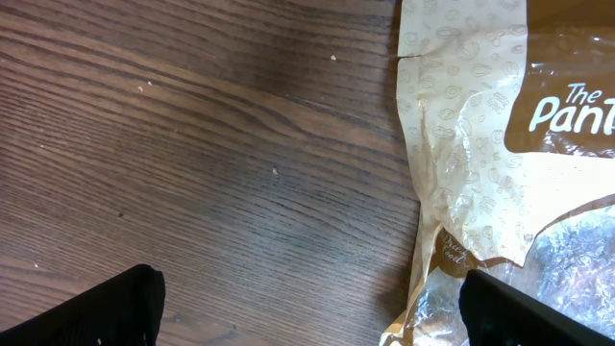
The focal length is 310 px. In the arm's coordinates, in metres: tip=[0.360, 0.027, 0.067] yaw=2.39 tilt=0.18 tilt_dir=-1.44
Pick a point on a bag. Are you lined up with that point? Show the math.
Bag: pixel (506, 66)
Where the gripper would land: (325, 191)
Gap right in the image ≈ 0.066 m
Gap up in the image ≈ 0.063 m
Image right, in the arm's axes = (cos(yaw), sin(yaw)) = (cos(2.39), sin(2.39)) = (-0.731, 0.683)
Image up, in the arm's axes = (-sin(yaw), cos(yaw)) = (-0.683, -0.731)
Move = gap right × image right + gap up × image up = 0.066 × (-0.731, 0.683) + 0.063 × (-0.683, -0.731) = (-0.091, -0.001) m
Target = tip + move = (0.360, 0.027) + (-0.091, -0.001) = (0.269, 0.026) m
Length of the move = √((-0.091)² + (-0.001)²) = 0.091 m
Lined up (within 0.02 m)? 0.091 ≥ 0.02, so no
